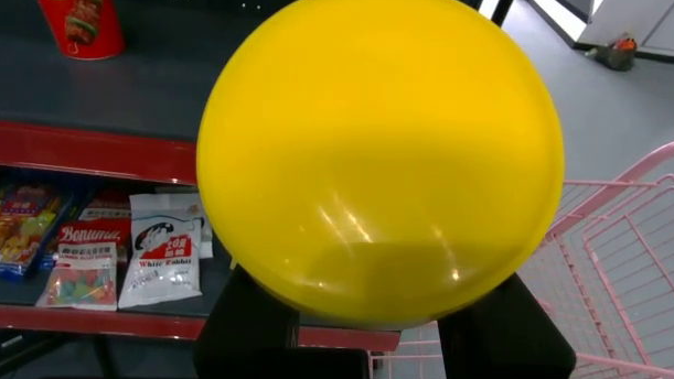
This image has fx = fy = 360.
Does the camera see the surface at (638,42) from a shorter distance than the surface at (320,339)? Answer in JSON.

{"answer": false}

please estimate depth for the surface at (645,104)
(Unit: m) Answer in JSON.

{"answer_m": 2.699}

What distance is the surface at (575,143) from the camera at, in m? Answer in JSON.

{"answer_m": 2.274}

The surface at (320,339) and the surface at (164,317): distance, in m? Answer in JSON.

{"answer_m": 0.283}

Does the camera see the surface at (122,134) at a greater distance than the surface at (164,317)? Answer in JSON.

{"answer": false}

